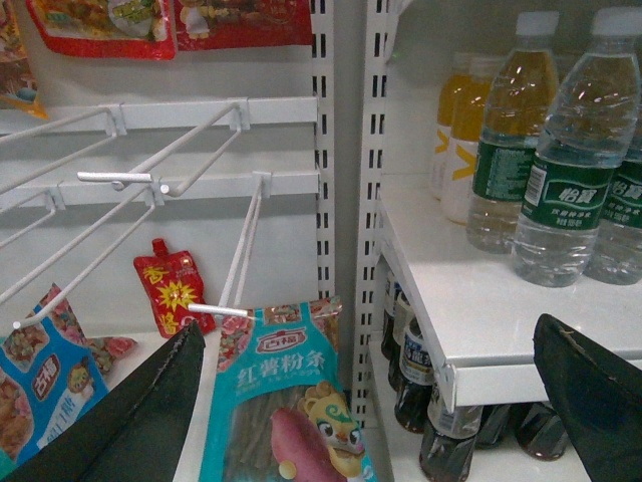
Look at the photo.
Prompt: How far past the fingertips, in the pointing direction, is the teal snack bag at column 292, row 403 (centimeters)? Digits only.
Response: 25.5

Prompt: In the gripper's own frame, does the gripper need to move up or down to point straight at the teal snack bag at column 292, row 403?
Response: down

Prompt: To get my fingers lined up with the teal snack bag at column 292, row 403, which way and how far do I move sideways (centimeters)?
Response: left 5.3

